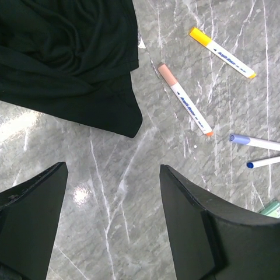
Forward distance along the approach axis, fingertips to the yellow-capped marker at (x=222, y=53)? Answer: 22.4 centimeters
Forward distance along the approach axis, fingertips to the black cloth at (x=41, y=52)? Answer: 13.6 centimeters
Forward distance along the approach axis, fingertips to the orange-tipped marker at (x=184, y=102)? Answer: 16.1 centimeters
